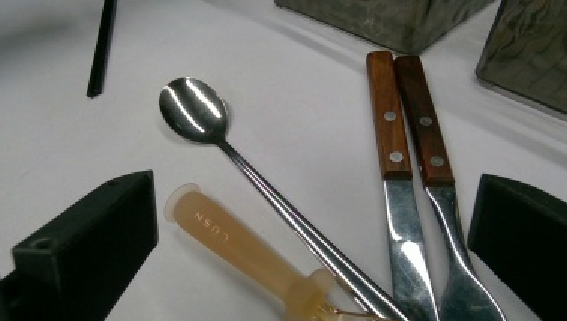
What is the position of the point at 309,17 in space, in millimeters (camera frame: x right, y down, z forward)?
(21, -118, 267)

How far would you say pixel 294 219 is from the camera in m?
0.150

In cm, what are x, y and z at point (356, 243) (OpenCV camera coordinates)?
(3.1, 3.5, 13.9)

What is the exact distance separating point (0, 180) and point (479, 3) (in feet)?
1.114

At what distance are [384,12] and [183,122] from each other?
14.4 cm

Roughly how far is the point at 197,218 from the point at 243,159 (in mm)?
49

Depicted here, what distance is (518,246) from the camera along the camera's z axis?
75 millimetres

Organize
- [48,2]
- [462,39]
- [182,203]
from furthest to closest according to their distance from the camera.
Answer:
1. [48,2]
2. [462,39]
3. [182,203]

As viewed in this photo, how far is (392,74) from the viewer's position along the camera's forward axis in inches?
7.51

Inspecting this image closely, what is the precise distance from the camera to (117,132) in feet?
0.685

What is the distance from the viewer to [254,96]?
213mm

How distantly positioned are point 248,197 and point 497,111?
5.51 inches

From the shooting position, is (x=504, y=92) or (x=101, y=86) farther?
(x=101, y=86)

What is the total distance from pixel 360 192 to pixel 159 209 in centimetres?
10.0

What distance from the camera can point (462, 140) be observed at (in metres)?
0.167

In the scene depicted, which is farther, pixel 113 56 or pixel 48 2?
pixel 48 2

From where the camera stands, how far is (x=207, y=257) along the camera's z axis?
0.474 ft

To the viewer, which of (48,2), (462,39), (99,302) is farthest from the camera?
(48,2)

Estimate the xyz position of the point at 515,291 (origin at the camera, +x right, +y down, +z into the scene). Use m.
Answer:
(0.055, 0.031, 0.078)

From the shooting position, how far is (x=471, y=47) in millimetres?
214

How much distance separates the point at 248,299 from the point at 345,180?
0.070m

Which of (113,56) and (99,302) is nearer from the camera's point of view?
(99,302)

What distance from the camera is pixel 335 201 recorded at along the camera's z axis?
0.503ft
